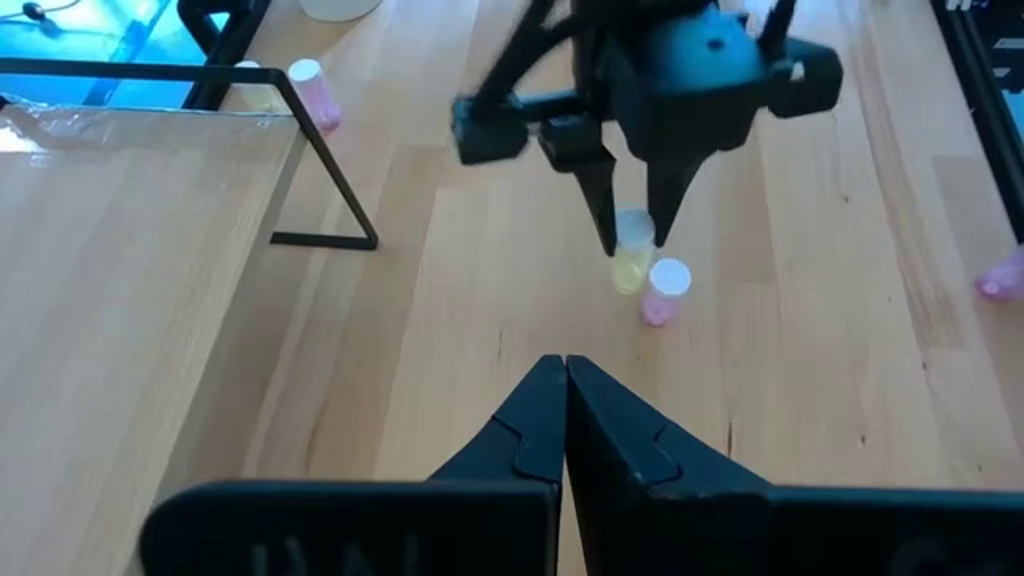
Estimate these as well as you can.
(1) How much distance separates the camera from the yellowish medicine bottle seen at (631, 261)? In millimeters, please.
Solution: Somewhere near 319 millimeters.
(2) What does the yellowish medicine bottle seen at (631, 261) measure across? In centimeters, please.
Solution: 2.6 centimeters
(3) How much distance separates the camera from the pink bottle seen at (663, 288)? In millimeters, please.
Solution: I'd estimate 334 millimeters.
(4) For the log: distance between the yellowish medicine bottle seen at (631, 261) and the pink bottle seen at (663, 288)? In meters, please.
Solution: It's about 0.033 meters.
